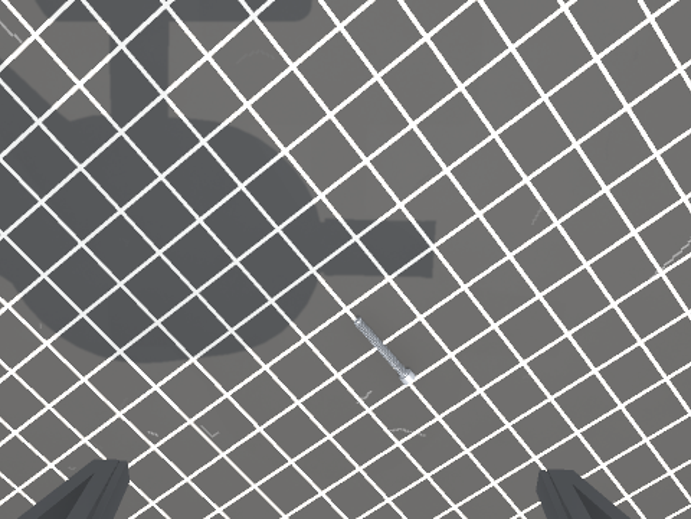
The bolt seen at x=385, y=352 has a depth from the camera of 0.207 m.
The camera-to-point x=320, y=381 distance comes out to 0.215 m.
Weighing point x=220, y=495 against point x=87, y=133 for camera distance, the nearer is point x=87, y=133.
